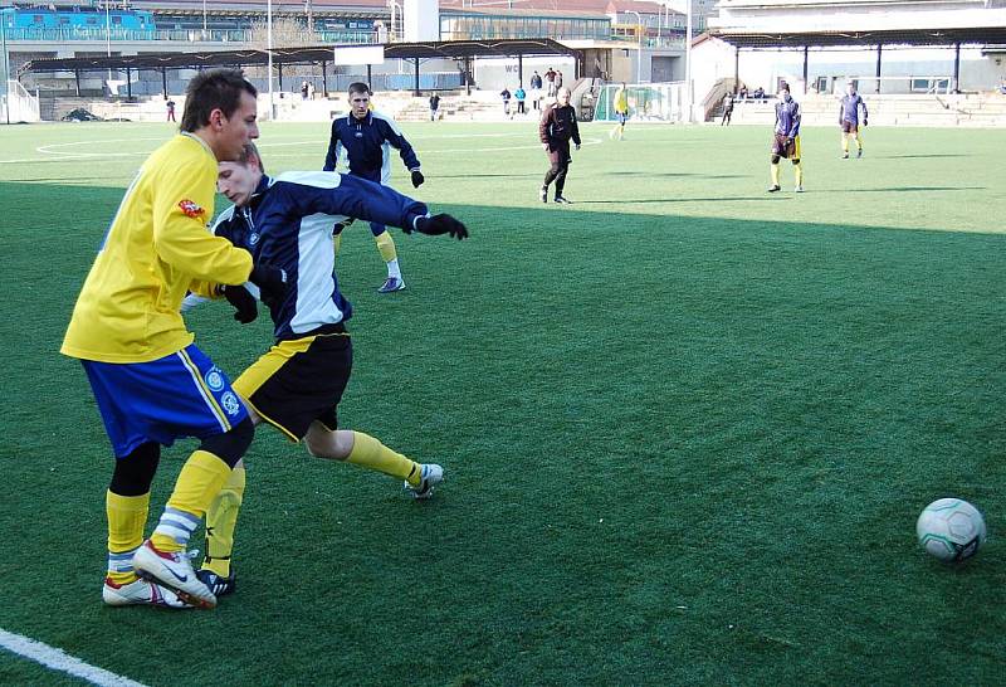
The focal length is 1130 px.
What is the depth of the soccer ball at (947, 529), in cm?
430.1
